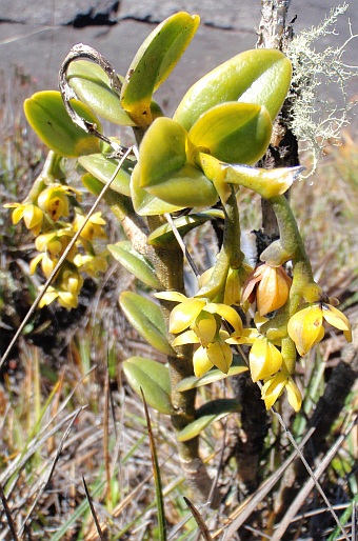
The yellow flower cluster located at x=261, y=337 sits 29 cm from the camera.
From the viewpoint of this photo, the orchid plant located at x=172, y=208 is 29 cm away.
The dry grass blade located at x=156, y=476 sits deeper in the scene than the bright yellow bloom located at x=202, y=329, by 4 cm.
